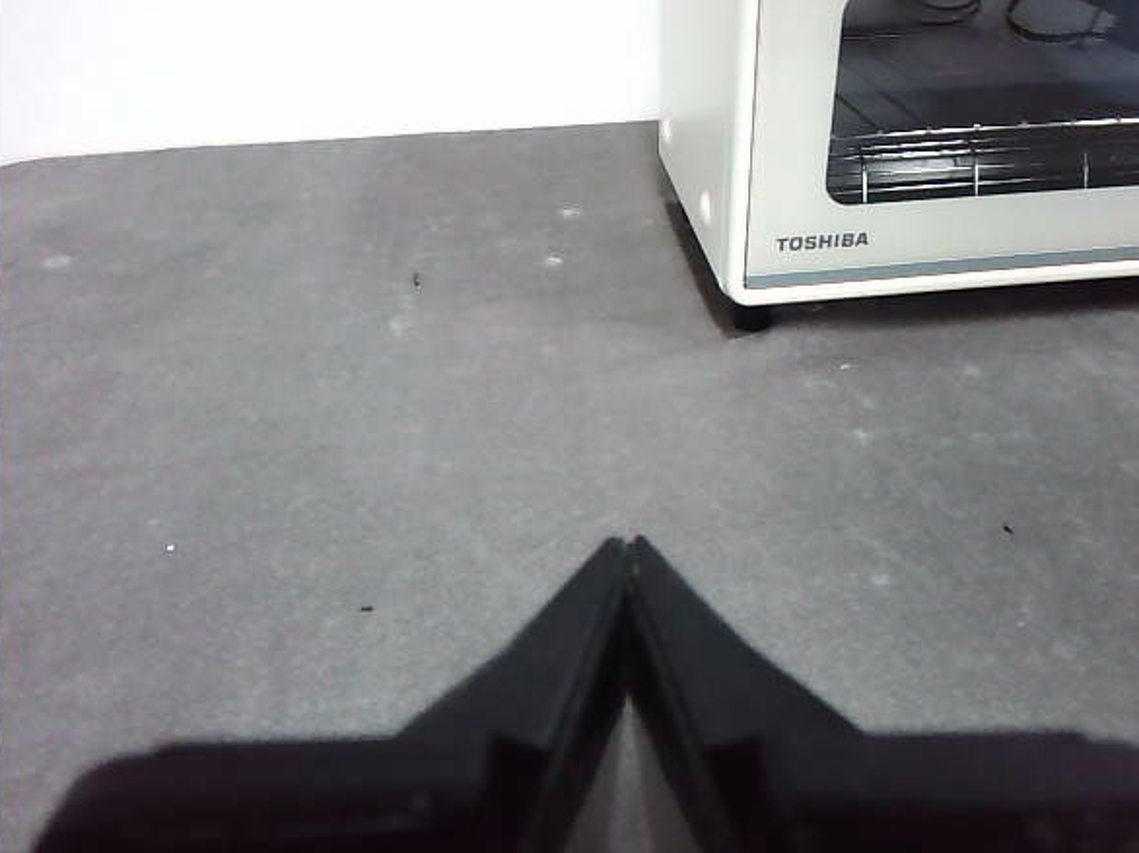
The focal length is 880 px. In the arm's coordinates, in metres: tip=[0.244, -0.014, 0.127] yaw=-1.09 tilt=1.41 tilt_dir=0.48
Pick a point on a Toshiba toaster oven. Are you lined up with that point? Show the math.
Toshiba toaster oven: pixel (805, 175)
Where the gripper would land, going straight down: below the picture
Offset right in the picture ~ 0.075 m
Offset up in the picture ~ 0.279 m
Picture right, in the arm's axes = (cos(yaw), sin(yaw)) = (cos(-1.09), sin(-1.09)) = (0.462, -0.887)
Picture up, in the arm's axes = (-sin(yaw), cos(yaw)) = (0.887, 0.462)
Move = offset right * picture right + offset up * picture up = 0.075 * (0.462, -0.887) + 0.279 * (0.887, 0.462) = (0.282, 0.062) m
Target = tip + move = (0.244, -0.014) + (0.282, 0.062) = (0.526, 0.048) m
Distance to move = sqrt(0.282**2 + 0.062**2) = 0.289 m
Lined up (within 0.02 m)? 0.289 >= 0.02, so no
